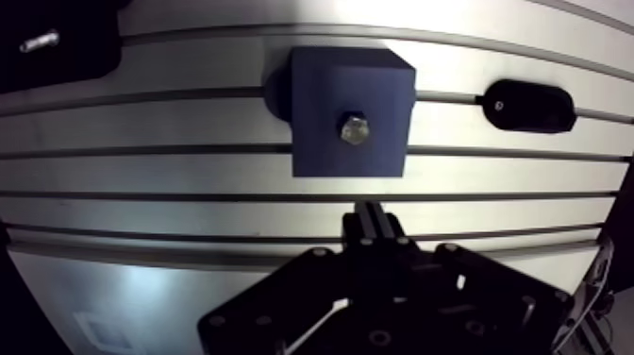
[request] For my lab report, what is the width of the bolt at [355, 129], in cm? Format: JSON
[reply] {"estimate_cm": 1.6}
